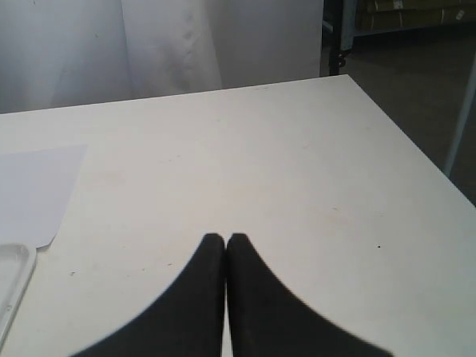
How far must I translate sideways so my jaws align with the paper @ (17, 193), in m? Round it. Format: JSON Positive means left. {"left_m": 0.24}
How far ahead of your fingertips is the paper @ (17, 193), counting only the way the gripper faces, in m? Round it. Format: JSON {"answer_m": 0.34}
